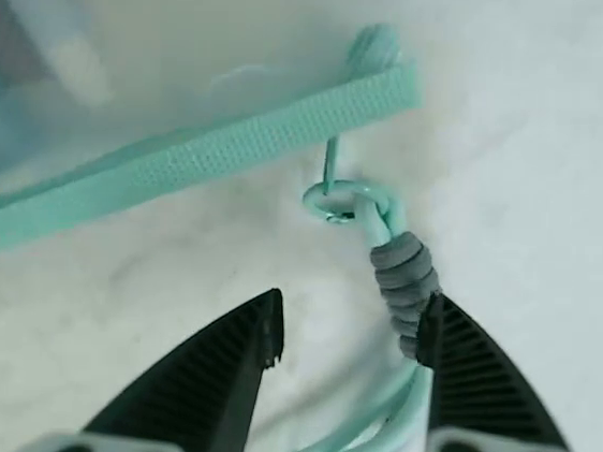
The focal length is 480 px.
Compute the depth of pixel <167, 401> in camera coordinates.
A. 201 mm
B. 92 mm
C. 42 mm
B.
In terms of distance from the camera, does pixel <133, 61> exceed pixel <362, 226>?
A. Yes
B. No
B.
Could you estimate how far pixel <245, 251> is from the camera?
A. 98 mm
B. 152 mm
B.
